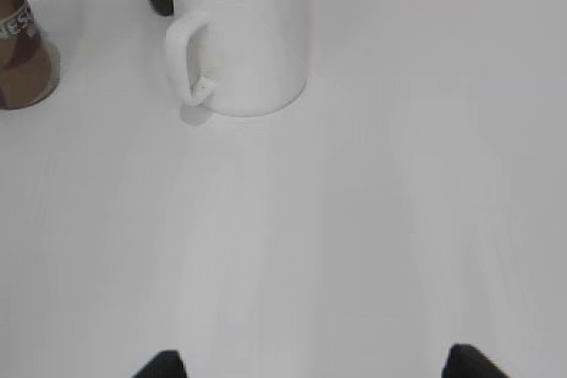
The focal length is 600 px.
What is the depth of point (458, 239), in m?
0.34
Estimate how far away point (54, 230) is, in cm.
34.2
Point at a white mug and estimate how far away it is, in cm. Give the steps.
Position in the image: (243, 54)
Endpoints: (166, 58), (308, 58)
Size in pixels = 308 - 166 = 142 px
Real size ~ 9.2 cm
Distance from the camera = focal length * real size / size in pixels = 600 * 9.2 / 142 = 38.9 cm
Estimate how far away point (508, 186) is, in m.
0.37
